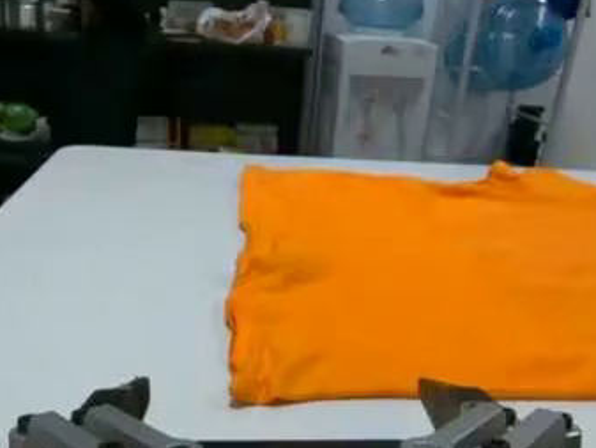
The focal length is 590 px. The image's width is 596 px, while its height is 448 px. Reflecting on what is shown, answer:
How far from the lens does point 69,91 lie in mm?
1554

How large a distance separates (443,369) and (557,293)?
163 mm

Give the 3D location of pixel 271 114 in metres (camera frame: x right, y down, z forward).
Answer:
(-0.098, -0.383, 2.074)

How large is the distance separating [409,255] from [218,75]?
162.9 centimetres

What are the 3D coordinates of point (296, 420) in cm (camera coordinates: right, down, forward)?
(-0.1, 10.5, 30.9)

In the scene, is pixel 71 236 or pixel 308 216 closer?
pixel 71 236

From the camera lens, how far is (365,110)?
182.8cm

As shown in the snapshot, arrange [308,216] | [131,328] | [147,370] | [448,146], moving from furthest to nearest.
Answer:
[448,146] > [308,216] > [131,328] > [147,370]

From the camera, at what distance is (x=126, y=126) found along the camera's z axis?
1.41 m

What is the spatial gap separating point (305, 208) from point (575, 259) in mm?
253

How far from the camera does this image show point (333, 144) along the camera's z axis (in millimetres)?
1842

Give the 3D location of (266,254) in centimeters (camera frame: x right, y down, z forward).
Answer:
(-2.7, 2.5, 47.3)

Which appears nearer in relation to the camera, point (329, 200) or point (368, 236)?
point (368, 236)

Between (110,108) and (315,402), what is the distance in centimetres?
119.1

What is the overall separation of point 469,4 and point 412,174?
50.27 inches

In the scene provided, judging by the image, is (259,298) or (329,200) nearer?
(259,298)

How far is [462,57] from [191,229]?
5.018ft

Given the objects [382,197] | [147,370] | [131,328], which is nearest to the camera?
[147,370]

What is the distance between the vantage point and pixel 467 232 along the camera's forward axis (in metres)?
0.58

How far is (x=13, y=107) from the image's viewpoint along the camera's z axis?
1814mm

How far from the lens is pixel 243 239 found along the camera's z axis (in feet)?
1.74

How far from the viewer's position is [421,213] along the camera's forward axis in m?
0.62

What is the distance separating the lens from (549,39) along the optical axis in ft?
5.58
